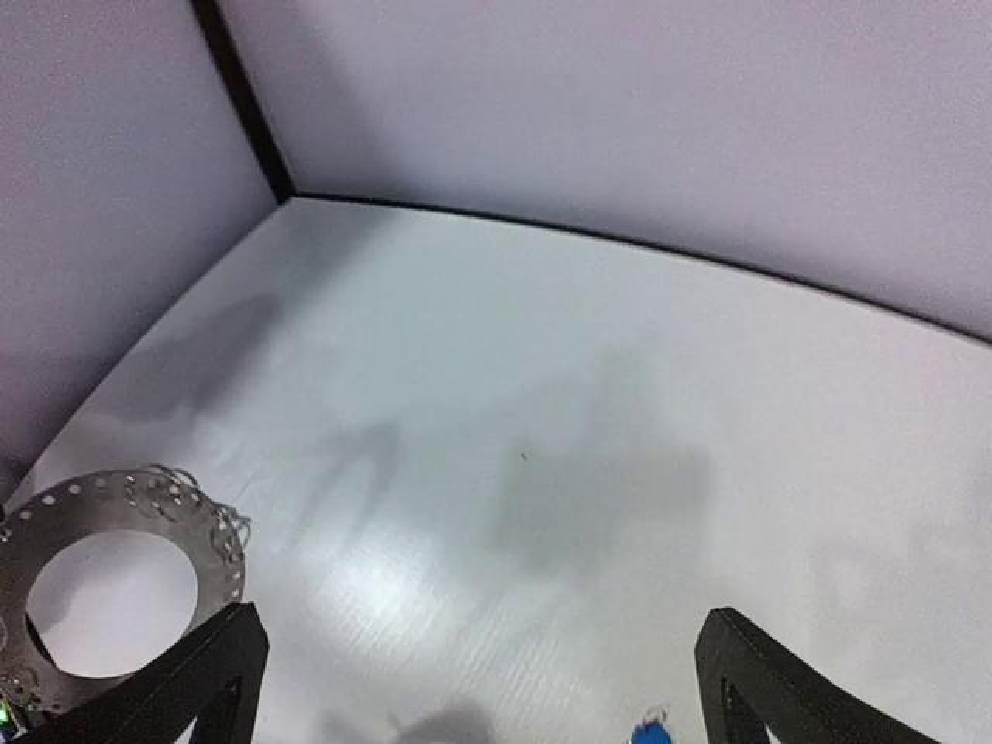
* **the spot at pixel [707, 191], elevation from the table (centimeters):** 7.1
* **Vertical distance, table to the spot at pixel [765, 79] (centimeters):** 20.5
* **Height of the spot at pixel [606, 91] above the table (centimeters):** 17.1
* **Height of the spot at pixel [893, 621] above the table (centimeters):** 0.0
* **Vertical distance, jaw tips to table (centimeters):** 25.6
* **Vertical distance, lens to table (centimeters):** 35.9
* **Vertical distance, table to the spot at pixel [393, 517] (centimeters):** 0.0
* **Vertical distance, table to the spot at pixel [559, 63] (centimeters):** 20.0
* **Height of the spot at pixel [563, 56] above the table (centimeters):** 20.8
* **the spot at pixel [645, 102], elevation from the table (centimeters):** 16.3
